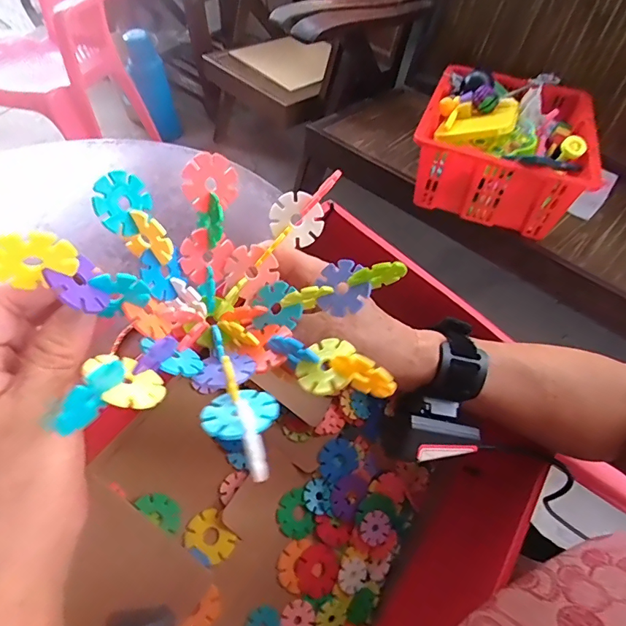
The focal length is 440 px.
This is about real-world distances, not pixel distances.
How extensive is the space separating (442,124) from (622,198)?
1.589 ft

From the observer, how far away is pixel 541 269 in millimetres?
854

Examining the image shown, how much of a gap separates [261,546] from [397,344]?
0.244 meters

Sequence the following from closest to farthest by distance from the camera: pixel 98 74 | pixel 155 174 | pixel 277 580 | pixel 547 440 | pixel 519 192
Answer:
pixel 547 440 < pixel 277 580 < pixel 155 174 < pixel 519 192 < pixel 98 74

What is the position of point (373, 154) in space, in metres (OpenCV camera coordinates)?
(0.145, -0.377, 1.043)

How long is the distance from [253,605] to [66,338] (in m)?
0.304

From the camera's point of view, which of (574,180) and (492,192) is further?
(492,192)

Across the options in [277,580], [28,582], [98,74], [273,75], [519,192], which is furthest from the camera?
[98,74]

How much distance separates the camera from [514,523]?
34.4 cm

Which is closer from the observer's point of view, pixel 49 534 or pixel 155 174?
pixel 49 534

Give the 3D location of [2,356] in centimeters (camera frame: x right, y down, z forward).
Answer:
(-13.4, 1.9, 18.9)

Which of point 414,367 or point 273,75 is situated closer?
point 414,367

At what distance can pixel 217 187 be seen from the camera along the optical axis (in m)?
0.247

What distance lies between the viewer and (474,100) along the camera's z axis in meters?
0.900

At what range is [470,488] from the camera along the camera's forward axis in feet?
1.182

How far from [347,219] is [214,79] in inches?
48.84

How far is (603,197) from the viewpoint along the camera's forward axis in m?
1.041

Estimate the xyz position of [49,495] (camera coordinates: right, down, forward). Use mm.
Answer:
(-105, 73, 174)

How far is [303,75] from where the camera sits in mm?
1215

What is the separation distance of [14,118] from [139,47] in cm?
54.2

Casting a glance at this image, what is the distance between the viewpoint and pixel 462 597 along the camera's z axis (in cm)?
34.0

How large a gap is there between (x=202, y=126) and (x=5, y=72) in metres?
0.619

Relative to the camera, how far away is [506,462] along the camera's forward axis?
0.349 metres
